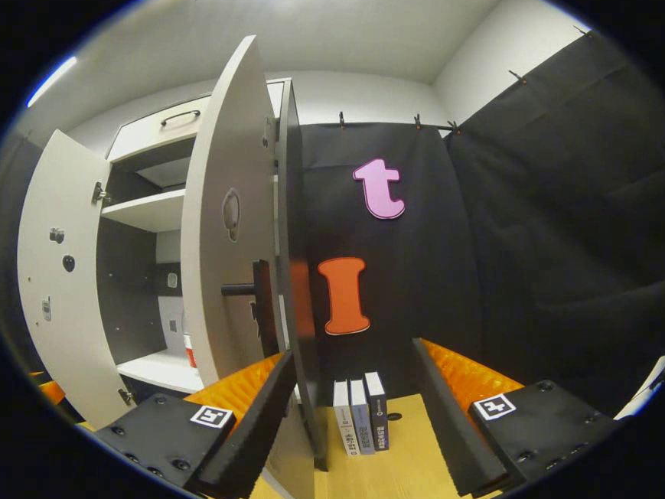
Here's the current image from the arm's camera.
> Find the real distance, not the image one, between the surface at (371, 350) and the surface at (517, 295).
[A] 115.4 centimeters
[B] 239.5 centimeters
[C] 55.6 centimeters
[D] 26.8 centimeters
C
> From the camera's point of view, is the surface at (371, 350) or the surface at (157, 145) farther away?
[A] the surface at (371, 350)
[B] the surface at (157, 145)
A
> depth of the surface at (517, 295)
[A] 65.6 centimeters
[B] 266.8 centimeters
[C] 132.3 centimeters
A
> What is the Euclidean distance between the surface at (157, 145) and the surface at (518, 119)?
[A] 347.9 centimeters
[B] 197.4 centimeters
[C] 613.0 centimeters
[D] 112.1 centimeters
D
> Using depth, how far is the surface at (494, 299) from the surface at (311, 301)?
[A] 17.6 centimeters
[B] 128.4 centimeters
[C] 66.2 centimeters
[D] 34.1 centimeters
C
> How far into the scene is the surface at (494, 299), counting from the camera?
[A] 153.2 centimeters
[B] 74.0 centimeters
B
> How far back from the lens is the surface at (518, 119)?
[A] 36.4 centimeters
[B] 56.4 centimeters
B
